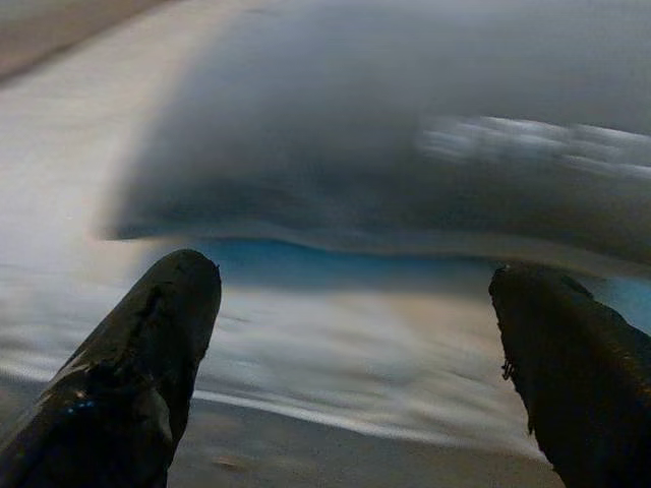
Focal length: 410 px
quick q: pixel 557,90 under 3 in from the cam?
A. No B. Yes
A

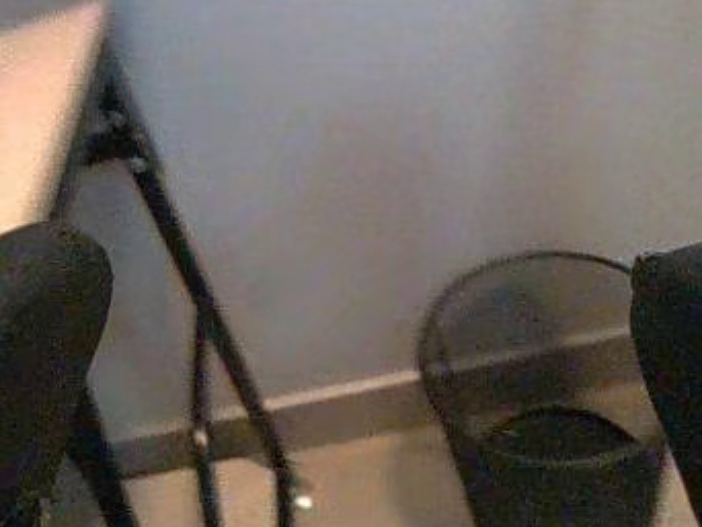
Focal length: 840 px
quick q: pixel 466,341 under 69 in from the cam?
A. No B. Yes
B

